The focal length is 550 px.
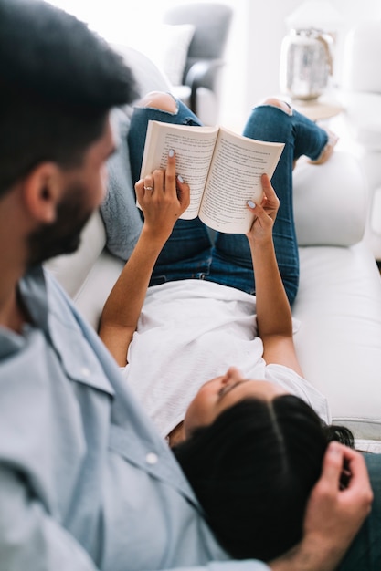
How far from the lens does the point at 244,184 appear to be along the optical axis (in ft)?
3.69

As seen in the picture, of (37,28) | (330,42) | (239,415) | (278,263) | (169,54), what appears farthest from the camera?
(169,54)

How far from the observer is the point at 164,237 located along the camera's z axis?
1.16 metres

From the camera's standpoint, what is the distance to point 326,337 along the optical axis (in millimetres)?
1232

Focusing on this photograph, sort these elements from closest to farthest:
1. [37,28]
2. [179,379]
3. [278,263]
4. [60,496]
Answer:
[37,28] < [60,496] < [179,379] < [278,263]

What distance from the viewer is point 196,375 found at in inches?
40.1

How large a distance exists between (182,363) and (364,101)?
2061mm

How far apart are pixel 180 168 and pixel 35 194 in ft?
2.02

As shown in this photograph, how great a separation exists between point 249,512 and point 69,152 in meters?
0.48

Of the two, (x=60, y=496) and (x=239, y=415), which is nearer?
(x=60, y=496)

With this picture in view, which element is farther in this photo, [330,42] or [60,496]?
[330,42]

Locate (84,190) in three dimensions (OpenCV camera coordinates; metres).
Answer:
(-0.11, -0.10, 0.56)

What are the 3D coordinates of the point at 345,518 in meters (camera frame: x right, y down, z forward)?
(0.20, 0.30, 0.70)

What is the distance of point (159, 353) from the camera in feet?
3.46

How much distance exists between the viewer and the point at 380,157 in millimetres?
2365

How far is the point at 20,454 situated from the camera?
55 cm

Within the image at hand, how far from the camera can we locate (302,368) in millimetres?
1166

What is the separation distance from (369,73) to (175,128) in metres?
2.06

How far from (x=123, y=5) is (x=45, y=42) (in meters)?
3.78

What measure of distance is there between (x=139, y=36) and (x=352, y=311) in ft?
9.78

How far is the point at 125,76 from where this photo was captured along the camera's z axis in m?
0.54

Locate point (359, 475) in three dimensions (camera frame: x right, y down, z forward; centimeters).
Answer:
(23, 26, 74)

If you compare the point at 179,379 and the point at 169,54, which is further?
the point at 169,54
